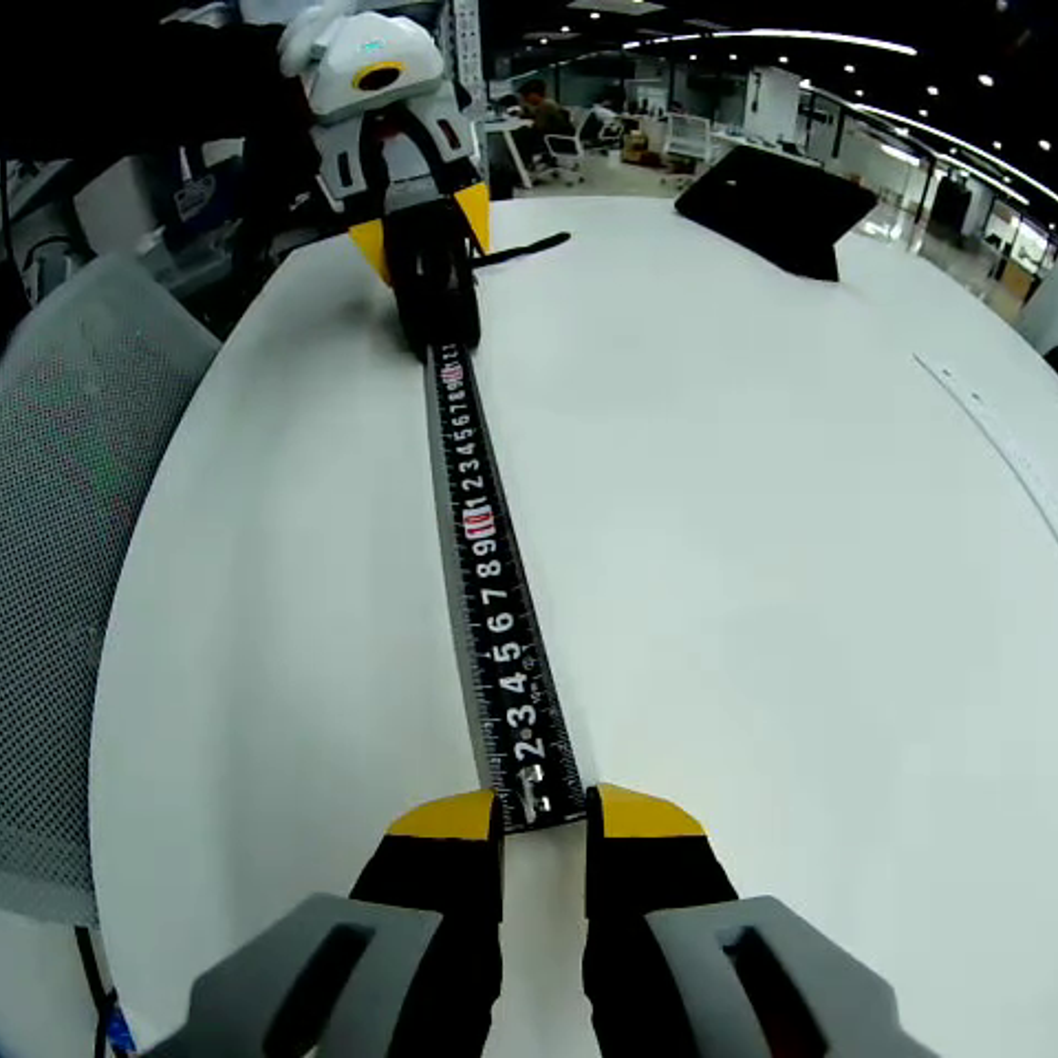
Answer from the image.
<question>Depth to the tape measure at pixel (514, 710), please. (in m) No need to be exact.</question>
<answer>0.13m</answer>
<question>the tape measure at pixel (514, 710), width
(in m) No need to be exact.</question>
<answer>0.03m</answer>
